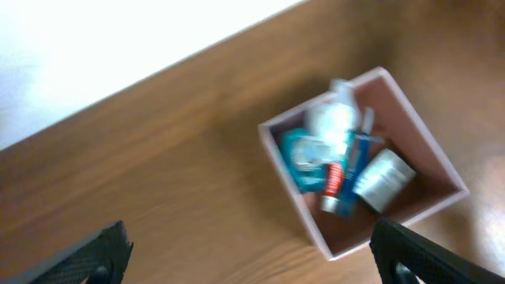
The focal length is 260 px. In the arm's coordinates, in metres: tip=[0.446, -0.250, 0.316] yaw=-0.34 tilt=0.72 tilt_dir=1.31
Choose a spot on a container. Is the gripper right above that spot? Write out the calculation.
Container: at (430, 161)
Going straight down, the gripper lands at: (265, 215)
Error right in the image ≈ 0.227 m
Error up in the image ≈ 0.075 m
Image right, in the arm's axes = (cos(yaw), sin(yaw)) = (cos(-0.34), sin(-0.34)) = (0.943, -0.333)
Image up, in the arm's axes = (-sin(yaw), cos(yaw)) = (0.333, 0.943)
Move = error right × image right + error up × image up = 0.227 × (0.943, -0.333) + 0.075 × (0.333, 0.943) = (0.239, -0.005) m
Goal = tip + move = (0.446, -0.250) + (0.239, -0.005) = (0.685, -0.255) m
Length of the move = √(0.239² + (-0.005)²) = 0.239 m
Lined up (within 0.02 m)? 0.239 ≥ 0.02, so no
